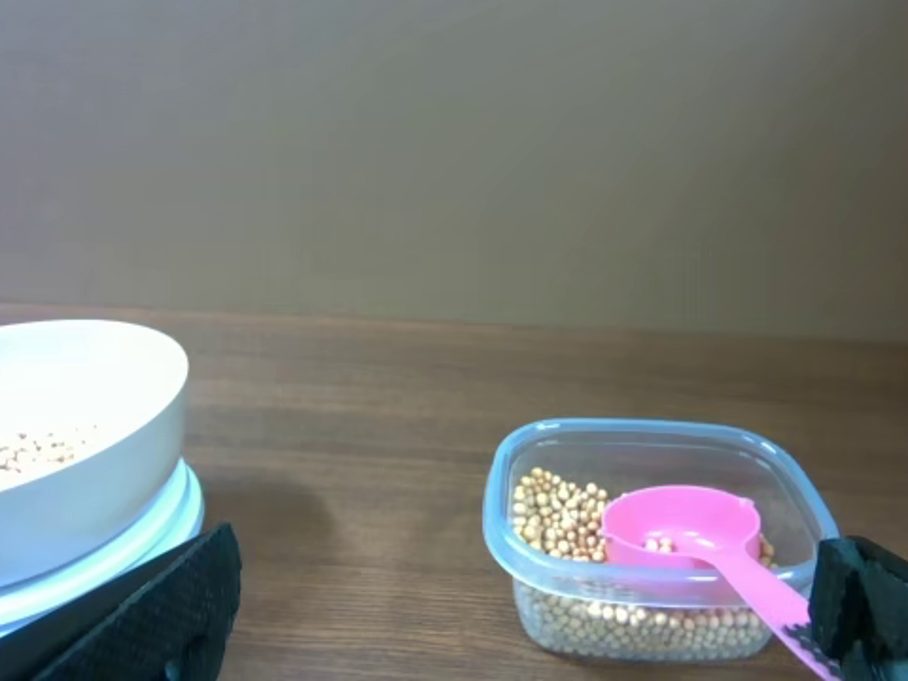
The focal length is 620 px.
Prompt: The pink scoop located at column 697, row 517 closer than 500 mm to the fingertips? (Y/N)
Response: Y

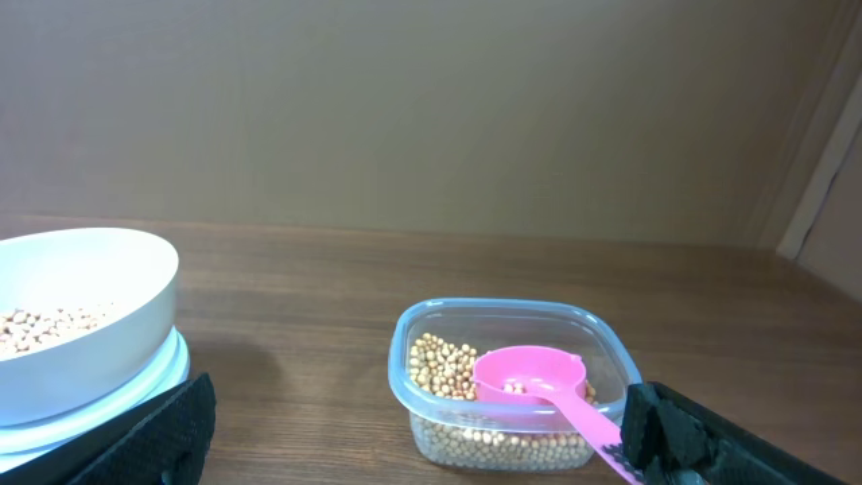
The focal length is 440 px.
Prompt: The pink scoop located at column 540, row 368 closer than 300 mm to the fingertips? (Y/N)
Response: Y

